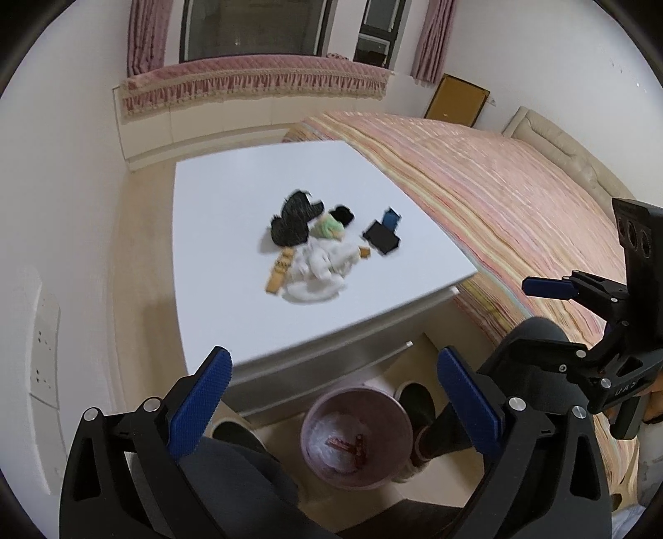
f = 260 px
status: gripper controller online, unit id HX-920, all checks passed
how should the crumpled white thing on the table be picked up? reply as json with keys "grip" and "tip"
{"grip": "gentle pinch from above", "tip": "it looks soft and loose, so close slowly and lift it without dragging the things next to it"}
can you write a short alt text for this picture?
a gripper's view of a bedroom, with crumpled bits of rubbish on a white table and a bin on the floor below.
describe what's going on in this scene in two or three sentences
a small pile of crumpled and scrappy items sits on a white table in a bedroom, next to a bed with a striped cover. someone's legs and shoes are visible at the bottom around a round bin with a bit of stuff in it. black gripper jaws with blue pads reach in from the lower edge.
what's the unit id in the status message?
the unit id is HX-920.
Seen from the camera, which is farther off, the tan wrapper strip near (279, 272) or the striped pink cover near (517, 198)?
the striped pink cover
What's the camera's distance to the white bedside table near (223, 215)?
~28.8 cm
